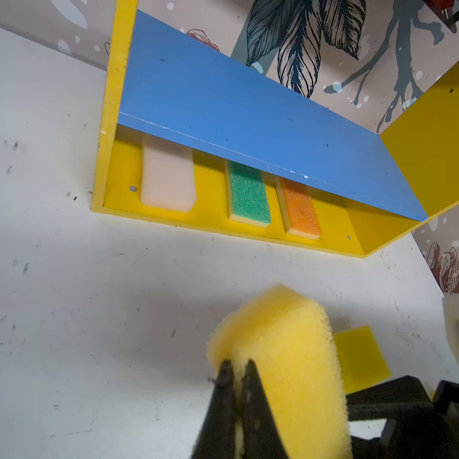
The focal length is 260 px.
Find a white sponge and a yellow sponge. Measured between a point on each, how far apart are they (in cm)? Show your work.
White sponge: pixel (167, 184), depth ≈ 34.3 cm
Yellow sponge: pixel (277, 332), depth ≈ 9.9 cm
Gap across the image ≈ 13.9 cm
Depth gap = 34.3 − 9.9 = 24.4 cm
Straight-line distance = √(gap across the image² + depth gap²) = √(13.9² + 24.4²) = 28.1 cm
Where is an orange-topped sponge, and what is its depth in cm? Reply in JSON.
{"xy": [295, 199], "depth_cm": 47.5}
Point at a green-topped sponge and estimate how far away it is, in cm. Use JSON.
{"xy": [249, 209], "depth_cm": 40.4}
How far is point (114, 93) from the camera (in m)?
0.204
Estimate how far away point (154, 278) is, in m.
0.309
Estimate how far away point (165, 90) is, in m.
0.267
